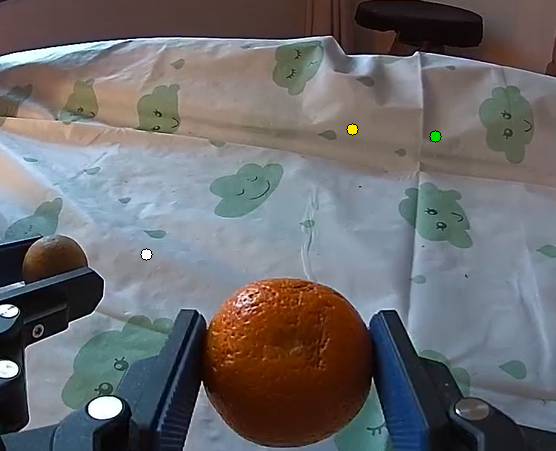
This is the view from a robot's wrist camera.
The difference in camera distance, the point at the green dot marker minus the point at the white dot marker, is 69 millimetres.
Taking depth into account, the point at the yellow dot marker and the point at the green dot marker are 61 millimetres apart.
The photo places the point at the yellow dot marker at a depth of 325 millimetres.
